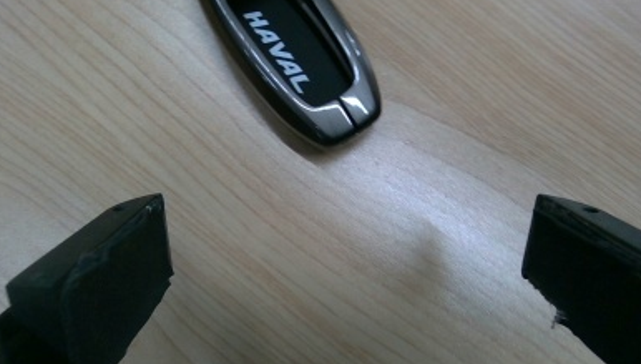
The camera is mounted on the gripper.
the point at [452, 311] distance to camera:
125 millimetres
the point at [342, 37] depth:
127 millimetres
range to the point at [29, 158]:
131 millimetres
point-to-point distance the point at [29, 158]–the point at [445, 256]:
157 millimetres
true distance the point at [437, 162] to the point at [103, 148]:
124 millimetres
camera range to the point at [445, 256]:
128 millimetres
